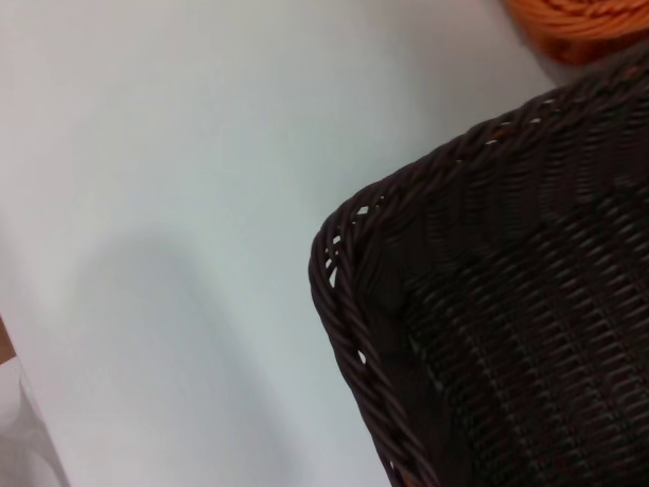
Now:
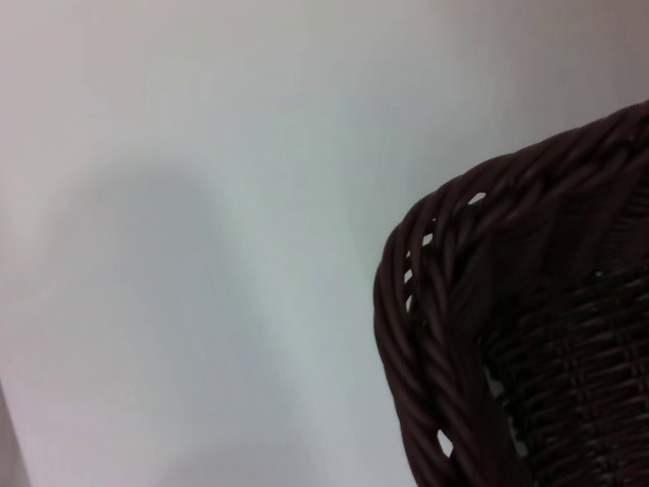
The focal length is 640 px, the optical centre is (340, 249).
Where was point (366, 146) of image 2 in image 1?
[305, 196]
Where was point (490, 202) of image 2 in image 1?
[371, 210]
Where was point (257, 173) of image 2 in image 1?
[228, 225]
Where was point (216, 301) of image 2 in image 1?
[209, 322]
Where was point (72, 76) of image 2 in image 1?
[86, 175]
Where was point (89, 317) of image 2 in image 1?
[115, 348]
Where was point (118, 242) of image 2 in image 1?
[131, 289]
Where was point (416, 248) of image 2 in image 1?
[330, 245]
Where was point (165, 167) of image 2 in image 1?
[161, 230]
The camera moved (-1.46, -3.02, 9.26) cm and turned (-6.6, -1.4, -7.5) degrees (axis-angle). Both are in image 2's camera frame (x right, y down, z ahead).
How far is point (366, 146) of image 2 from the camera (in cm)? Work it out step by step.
Match in image 1: (305, 196)
Lens distortion: small
Without the rotation = (305, 196) rotated by (6.6, 1.4, 7.5) degrees = (332, 118)
Shift in x = 332 - 366 = -34 px
Pixels from centre = 332 - 340 = -8 px
Depth = (focal length · move right - pixels from centre · move ahead) / shift = (640 · (-1.46) - (-8) · 9.26) / (-34) = (-934.4 - (-74.08)) / (-34) = -860.32 / (-34) = 25.3 cm
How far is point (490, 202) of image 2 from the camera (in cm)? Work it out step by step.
Match in image 1: (371, 210)
Lens distortion: small
Without the rotation = (371, 210) rotated by (6.6, 1.4, 7.5) degrees = (397, 141)
Shift in x = 397 - 490 = -93 px
Pixels from centre = 397 - 340 = 57 px
Depth = (focal length · move right - pixels from centre · move ahead) / shift = (640 · (-1.46) - 57 · 9.26) / (-93) = (-934.4 - 527.82) / (-93) = -1462.22 / (-93) = 15.7 cm
